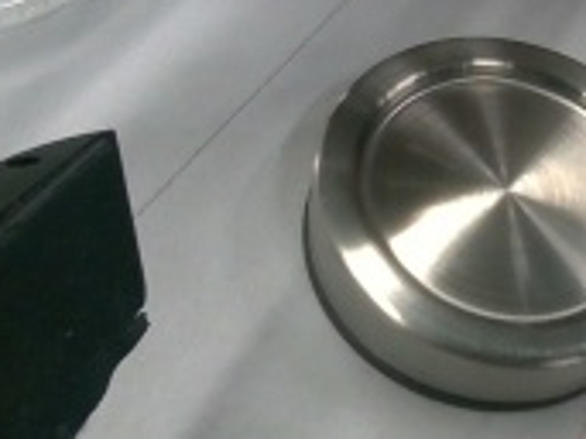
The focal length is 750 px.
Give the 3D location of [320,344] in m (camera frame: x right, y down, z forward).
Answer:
(0.005, 0.023, 0.136)

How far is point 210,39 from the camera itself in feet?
0.57

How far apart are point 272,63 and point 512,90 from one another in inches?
2.17

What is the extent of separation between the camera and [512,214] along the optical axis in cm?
13.0

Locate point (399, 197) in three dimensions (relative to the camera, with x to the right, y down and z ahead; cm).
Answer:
(1.9, -0.4, 13.1)

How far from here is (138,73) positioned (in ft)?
0.55

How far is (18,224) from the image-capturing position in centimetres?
7.1

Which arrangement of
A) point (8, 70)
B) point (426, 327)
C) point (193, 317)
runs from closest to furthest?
1. point (426, 327)
2. point (193, 317)
3. point (8, 70)

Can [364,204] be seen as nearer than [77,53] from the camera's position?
Yes

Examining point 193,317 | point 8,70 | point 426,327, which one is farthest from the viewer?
point 8,70

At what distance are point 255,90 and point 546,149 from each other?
0.06 m

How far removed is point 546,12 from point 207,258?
10.5 cm

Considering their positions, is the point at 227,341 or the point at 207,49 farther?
the point at 207,49

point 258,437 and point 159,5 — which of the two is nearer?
point 258,437

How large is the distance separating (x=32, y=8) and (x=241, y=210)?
0.226 ft

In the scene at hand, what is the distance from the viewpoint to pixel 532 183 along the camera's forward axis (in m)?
0.13

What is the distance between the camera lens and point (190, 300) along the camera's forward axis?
0.14m

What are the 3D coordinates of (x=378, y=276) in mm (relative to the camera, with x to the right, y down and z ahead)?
(14, 9, 123)

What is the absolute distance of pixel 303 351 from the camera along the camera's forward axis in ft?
0.44

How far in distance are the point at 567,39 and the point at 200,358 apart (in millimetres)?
115

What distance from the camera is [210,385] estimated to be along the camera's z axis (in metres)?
0.13

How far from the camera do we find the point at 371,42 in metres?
0.17

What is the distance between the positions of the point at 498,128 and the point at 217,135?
0.06 metres
